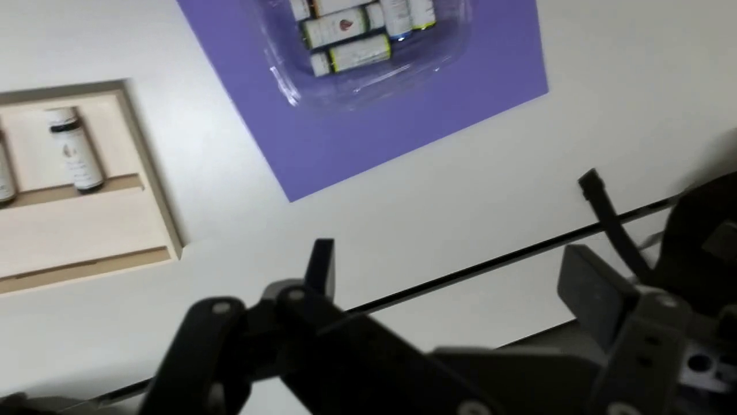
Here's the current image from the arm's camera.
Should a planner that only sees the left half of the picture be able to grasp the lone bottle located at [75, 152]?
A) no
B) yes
B) yes
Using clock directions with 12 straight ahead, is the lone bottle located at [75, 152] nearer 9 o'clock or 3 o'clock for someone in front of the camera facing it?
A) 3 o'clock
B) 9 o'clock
A) 3 o'clock
